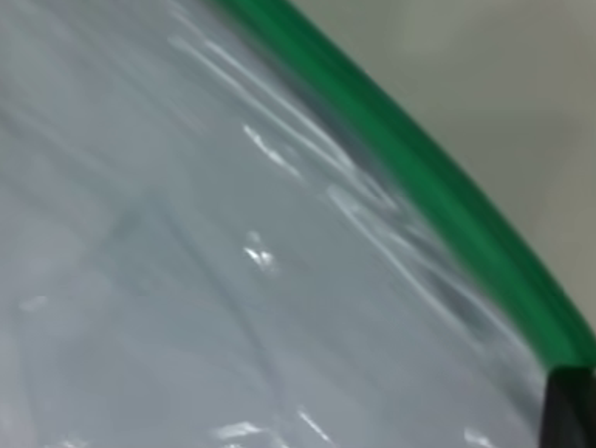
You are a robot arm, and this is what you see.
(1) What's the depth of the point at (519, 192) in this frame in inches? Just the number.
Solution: 8.2
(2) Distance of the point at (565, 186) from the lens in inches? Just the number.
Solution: 8.0
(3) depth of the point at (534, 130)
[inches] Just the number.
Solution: 8.3
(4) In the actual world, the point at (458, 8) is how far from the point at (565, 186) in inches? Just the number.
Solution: 2.2
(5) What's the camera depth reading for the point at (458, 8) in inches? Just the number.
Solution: 9.1
